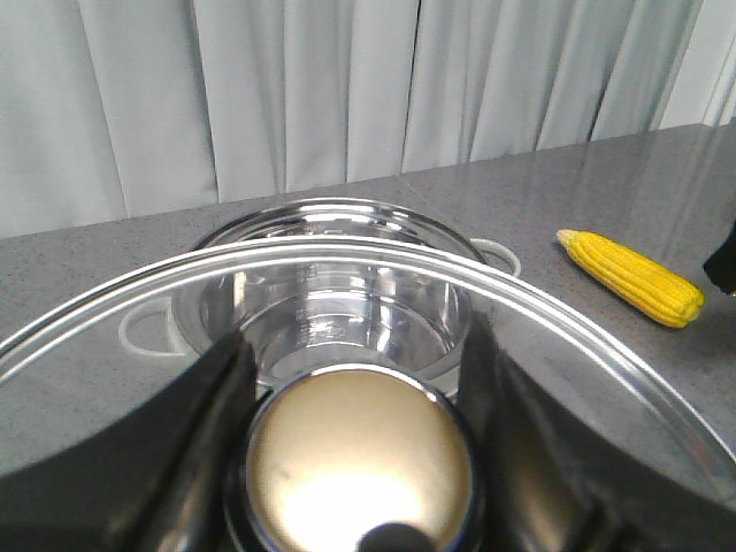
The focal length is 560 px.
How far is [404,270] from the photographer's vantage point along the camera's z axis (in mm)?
205

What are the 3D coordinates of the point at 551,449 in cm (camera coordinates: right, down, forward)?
(2.6, 2.8, 8.0)

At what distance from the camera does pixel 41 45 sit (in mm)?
580

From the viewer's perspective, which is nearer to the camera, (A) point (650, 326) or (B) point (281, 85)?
(A) point (650, 326)

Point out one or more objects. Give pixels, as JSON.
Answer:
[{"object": "lid", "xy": [621, 404]}]

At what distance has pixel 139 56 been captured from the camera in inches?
24.54

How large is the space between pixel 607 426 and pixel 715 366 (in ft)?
0.571

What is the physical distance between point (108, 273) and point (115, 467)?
61.5 centimetres

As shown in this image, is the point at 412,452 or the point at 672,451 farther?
the point at 672,451

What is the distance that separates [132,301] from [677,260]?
698 mm

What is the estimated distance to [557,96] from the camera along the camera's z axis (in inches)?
36.57

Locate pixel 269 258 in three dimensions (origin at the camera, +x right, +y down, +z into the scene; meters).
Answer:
(-0.034, 0.003, 0.193)

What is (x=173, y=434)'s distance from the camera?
0.079 meters

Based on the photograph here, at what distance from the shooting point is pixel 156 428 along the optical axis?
8.0cm

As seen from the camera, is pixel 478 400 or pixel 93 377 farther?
pixel 93 377

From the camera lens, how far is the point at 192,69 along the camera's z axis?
2.165ft

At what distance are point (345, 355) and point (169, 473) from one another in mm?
323

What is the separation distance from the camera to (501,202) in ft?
2.665
